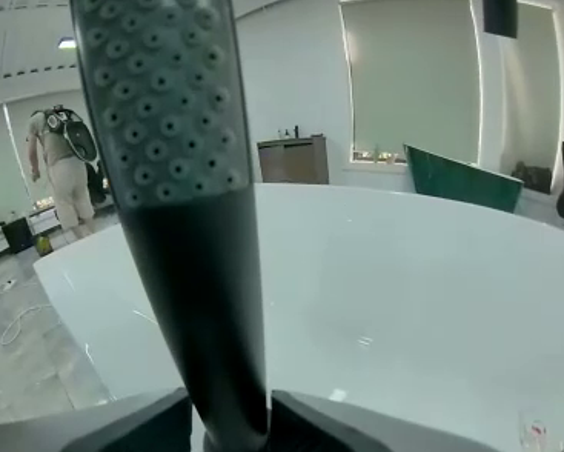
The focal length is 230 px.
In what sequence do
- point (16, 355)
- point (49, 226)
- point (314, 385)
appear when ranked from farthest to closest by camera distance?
1. point (49, 226)
2. point (16, 355)
3. point (314, 385)

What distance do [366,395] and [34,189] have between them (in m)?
5.75

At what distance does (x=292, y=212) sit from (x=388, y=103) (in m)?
3.40

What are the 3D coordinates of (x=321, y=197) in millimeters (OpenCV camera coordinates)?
(124, -89, 748)

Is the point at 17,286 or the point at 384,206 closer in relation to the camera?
the point at 384,206

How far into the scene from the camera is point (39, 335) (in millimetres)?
808

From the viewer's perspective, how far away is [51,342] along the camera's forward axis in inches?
30.98

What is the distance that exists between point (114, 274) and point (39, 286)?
86.25 inches

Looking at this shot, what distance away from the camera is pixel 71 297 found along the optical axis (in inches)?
10.07

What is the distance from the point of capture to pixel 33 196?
3.03 m

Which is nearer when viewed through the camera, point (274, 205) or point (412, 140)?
point (274, 205)

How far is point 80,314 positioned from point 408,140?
152.94 inches

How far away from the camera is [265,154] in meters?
3.48

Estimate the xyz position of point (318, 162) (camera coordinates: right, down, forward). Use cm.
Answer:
(52.3, -89.1, 335.3)

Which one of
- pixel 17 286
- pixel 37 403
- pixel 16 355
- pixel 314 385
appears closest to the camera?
pixel 314 385

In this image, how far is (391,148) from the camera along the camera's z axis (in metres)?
3.38

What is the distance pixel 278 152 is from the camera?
3.39 meters

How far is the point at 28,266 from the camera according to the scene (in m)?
1.76

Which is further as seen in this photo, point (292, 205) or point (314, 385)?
point (292, 205)

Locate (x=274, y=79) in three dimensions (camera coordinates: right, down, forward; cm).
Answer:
(-3.4, -238.4, 363.7)

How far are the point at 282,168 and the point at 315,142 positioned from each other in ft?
1.96

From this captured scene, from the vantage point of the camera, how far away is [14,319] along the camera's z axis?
0.90 meters

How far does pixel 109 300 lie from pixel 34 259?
11.364ft
